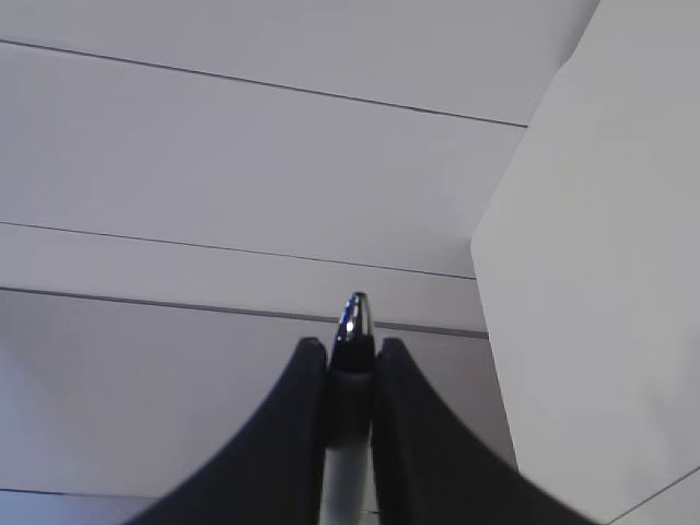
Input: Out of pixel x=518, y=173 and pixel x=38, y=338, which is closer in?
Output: pixel x=518, y=173
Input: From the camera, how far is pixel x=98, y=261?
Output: 116 cm
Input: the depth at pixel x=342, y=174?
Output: 100 cm
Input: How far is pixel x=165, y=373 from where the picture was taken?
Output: 116 cm
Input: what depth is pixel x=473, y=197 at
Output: 106 cm
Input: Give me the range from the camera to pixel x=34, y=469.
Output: 99 cm
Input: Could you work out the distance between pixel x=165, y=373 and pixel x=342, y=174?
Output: 58 cm
